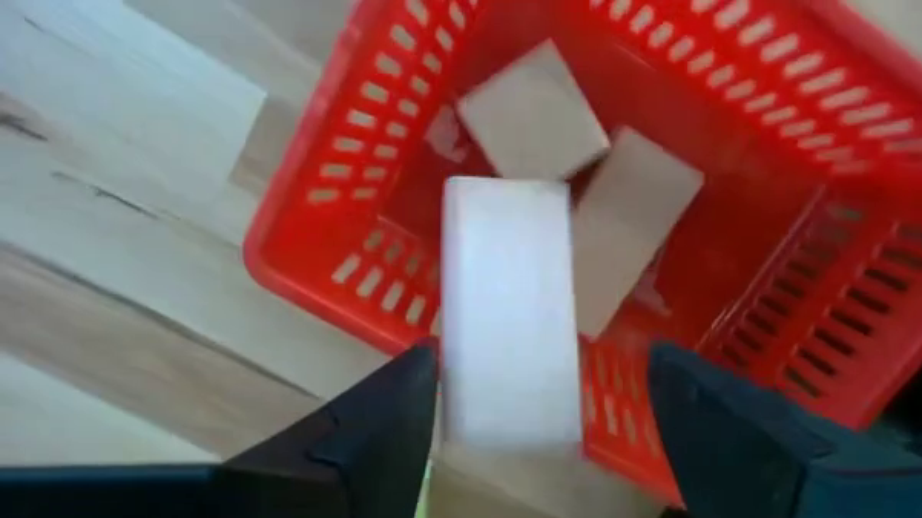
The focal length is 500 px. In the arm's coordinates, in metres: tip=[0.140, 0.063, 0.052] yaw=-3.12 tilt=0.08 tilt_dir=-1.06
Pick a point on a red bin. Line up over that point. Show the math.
Red bin: pixel (737, 92)
Spot straight below the gripper: (548, 342)
Error right in the picture: about 0.055 m
Error up in the picture: about 0.060 m
Picture right, in the arm's axes = (cos(yaw), sin(yaw)) = (cos(-3.12), sin(-3.12)) = (-1.000, -0.022)
Picture up, in the arm's axes = (-sin(yaw), cos(yaw)) = (0.022, -1.000)
Move = error right * picture right + error up * picture up = 0.055 * (-1.000, -0.022) + 0.060 * (0.022, -1.000) = (-0.054, -0.061) m
New position = tip + move = (0.140, 0.063) + (-0.054, -0.061) = (0.086, 0.002) m
Length of the move = sqrt((-0.054)^2 + (-0.061)^2) = 0.081 m
Lined up already (within 0.02 m)? 0.081 >= 0.02, so no
